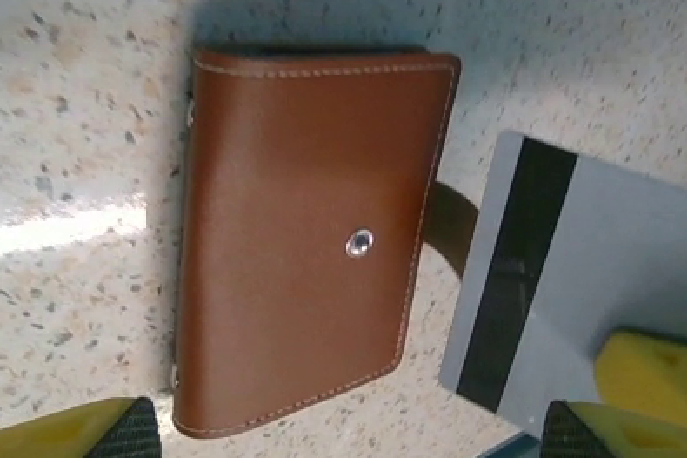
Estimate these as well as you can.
- Quick one: depth of the brown leather card holder in cm?
- 16.2 cm
- Estimate the striped credit card's real width, not how big it looks in the image. Use cm.
- 5.2 cm
